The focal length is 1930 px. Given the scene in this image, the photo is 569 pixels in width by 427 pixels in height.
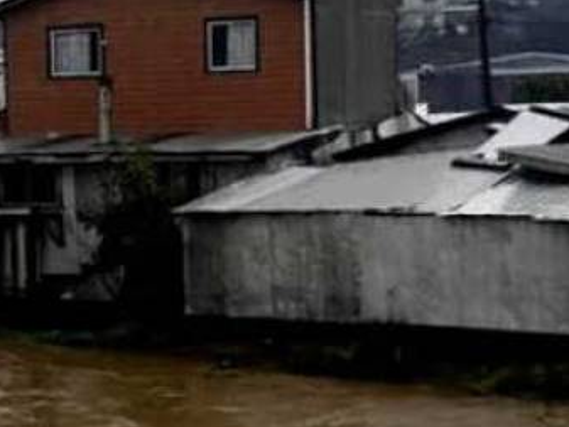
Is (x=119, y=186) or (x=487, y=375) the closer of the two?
(x=487, y=375)

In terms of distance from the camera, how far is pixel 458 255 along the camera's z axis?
70.7ft

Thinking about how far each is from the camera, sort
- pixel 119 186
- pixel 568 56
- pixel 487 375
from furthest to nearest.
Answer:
pixel 568 56 > pixel 119 186 > pixel 487 375

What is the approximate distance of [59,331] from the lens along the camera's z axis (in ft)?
81.4

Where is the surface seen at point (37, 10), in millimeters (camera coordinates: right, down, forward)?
(-3661, -3012, 28479)

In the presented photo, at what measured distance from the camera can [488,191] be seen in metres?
22.2

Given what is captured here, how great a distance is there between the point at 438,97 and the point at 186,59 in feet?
78.6

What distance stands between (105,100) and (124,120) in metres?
0.41

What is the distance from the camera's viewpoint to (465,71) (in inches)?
1980

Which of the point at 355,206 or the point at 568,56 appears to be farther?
the point at 568,56

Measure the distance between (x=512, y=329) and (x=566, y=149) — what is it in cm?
267

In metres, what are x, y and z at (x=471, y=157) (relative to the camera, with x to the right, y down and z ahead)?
(2.32, -0.69, 24.03)

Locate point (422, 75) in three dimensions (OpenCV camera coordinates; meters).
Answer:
(3.40, -3.41, 47.66)

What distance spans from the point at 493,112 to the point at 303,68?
2883 mm

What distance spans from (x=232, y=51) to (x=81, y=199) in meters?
3.21

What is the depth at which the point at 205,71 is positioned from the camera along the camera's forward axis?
1071 inches

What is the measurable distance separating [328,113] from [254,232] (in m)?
4.51

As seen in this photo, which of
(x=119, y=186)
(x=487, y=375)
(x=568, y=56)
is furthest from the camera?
(x=568, y=56)

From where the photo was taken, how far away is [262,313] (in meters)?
23.2

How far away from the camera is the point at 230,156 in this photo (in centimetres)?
2472

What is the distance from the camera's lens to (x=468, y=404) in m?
20.1

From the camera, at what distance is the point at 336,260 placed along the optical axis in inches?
886
